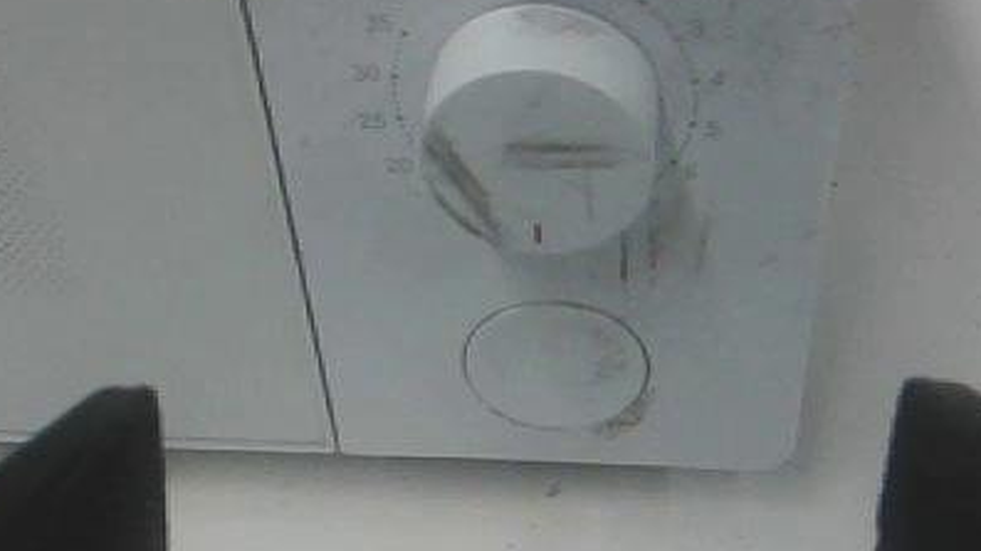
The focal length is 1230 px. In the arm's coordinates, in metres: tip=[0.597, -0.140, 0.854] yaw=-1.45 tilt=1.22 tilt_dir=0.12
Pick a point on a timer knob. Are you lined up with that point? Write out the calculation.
Timer knob: pixel (542, 134)
Where the gripper would land if lowered vertically: below the image
Error right in the image ≈ 0.004 m
Error up in the image ≈ 0.068 m
Image right, in the arm's axes = (cos(yaw), sin(yaw)) = (cos(-1.45), sin(-1.45)) = (0.121, -0.993)
Image up, in the arm's axes = (-sin(yaw), cos(yaw)) = (0.993, 0.121)
Move = error right × image right + error up × image up = 0.004 × (0.121, -0.993) + 0.068 × (0.993, 0.121) = (0.068, 0.004) m
Goal = tip + move = (0.597, -0.140) + (0.068, 0.004) = (0.665, -0.136) m
Length of the move = √(0.068² + 0.004²) = 0.068 m
Lined up (within 0.02 m)? 0.068 ≥ 0.02, so no
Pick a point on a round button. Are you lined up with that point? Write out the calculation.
Round button: pixel (557, 361)
Where the gripper would land if lowered vertically: below the image
Error right in the image ≈ 0.010 m
Error up in the image ≈ 0.080 m
Image right, in the arm's axes = (cos(yaw), sin(yaw)) = (cos(-1.45), sin(-1.45)) = (0.121, -0.993)
Image up, in the arm's axes = (-sin(yaw), cos(yaw)) = (0.993, 0.121)
Move = error right × image right + error up × image up = 0.010 × (0.121, -0.993) + 0.080 × (0.993, 0.121) = (0.081, 0.000) m
Goal = tip + move = (0.597, -0.140) + (0.081, 0.000) = (0.678, -0.140) m
Length of the move = √(0.081² + 0.000²) = 0.081 m
Lined up (within 0.02 m)? 0.081 ≥ 0.02, so no
